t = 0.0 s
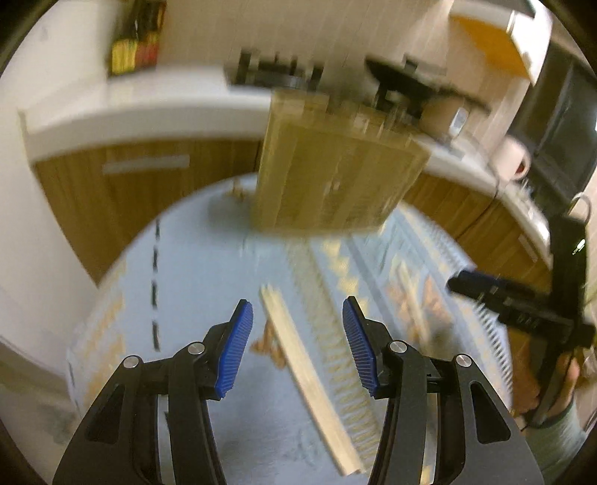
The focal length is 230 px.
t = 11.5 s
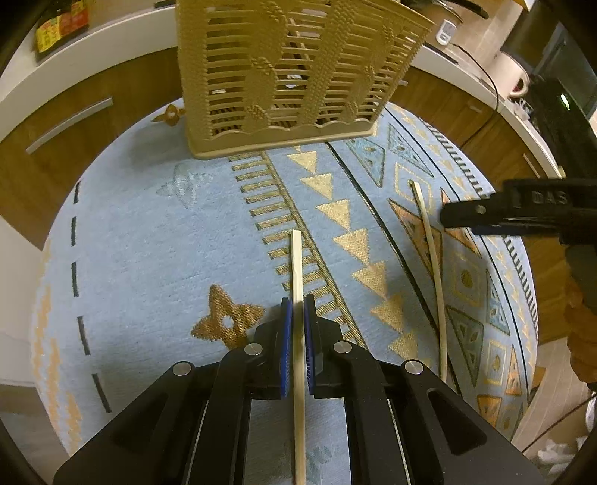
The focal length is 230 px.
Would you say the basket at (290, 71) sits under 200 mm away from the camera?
Yes.

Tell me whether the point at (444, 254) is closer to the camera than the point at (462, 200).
Yes.

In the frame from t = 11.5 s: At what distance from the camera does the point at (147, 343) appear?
About 104 mm.

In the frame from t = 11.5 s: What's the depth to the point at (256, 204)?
About 154 mm.

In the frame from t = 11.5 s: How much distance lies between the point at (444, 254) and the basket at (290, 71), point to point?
About 189 mm.

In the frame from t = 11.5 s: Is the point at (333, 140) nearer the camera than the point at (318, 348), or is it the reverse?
The point at (318, 348).

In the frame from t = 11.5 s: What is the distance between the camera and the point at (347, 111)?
About 172 mm.

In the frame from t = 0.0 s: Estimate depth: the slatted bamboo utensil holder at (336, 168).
About 203 mm.

